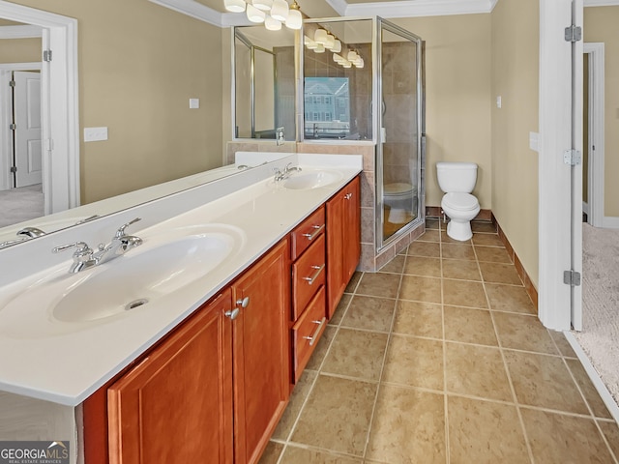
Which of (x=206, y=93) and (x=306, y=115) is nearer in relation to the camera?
(x=206, y=93)

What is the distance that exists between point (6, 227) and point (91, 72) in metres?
0.51

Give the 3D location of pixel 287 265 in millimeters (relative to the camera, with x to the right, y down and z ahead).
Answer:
(-86, 131, 1796)

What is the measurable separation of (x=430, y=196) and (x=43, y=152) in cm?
474

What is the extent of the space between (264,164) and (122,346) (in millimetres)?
2180

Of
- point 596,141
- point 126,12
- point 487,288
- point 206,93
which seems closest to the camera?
point 126,12

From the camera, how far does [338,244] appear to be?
280 cm

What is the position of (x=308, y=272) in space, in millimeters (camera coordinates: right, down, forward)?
(-7, 184, 2086)

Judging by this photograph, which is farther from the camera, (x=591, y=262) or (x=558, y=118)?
(x=591, y=262)

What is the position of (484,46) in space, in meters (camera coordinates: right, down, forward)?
(1.92, -2.04, 5.02)

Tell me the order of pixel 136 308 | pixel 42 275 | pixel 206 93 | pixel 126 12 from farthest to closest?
1. pixel 206 93
2. pixel 126 12
3. pixel 42 275
4. pixel 136 308

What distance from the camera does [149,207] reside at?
174cm

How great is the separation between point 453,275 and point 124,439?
310 centimetres

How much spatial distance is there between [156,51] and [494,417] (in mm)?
1923

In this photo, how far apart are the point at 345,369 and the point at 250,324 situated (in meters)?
0.99

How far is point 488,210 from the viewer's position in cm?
531

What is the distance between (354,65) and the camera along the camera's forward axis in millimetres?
3764

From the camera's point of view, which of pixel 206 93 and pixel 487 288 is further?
pixel 487 288

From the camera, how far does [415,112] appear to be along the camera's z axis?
454cm

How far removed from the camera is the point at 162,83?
1.68m

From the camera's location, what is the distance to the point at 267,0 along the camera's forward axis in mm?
2641

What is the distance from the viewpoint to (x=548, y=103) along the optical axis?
2.45 meters

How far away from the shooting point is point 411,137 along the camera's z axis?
450cm
